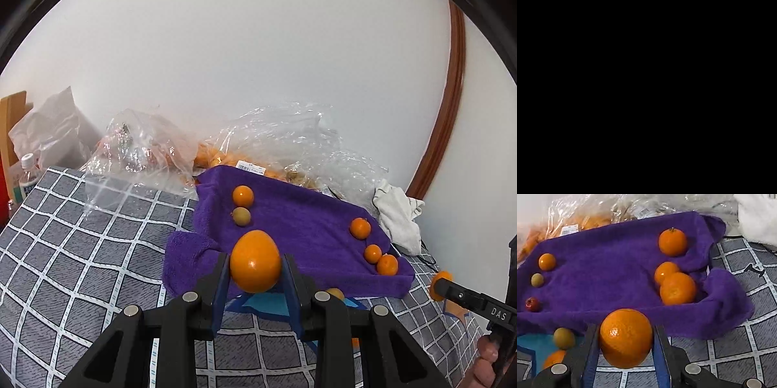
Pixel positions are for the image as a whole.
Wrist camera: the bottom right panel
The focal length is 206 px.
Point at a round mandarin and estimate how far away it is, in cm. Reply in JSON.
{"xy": [626, 338], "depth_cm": 10.1}
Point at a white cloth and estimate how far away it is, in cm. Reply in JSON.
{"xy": [775, 208], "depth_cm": 21.0}
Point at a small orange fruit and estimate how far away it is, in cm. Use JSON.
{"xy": [546, 261], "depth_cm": 36.6}
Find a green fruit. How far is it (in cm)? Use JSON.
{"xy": [564, 338], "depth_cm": 22.5}
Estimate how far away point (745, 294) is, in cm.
19.5
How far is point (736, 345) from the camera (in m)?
0.171
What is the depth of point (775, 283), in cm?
19.9
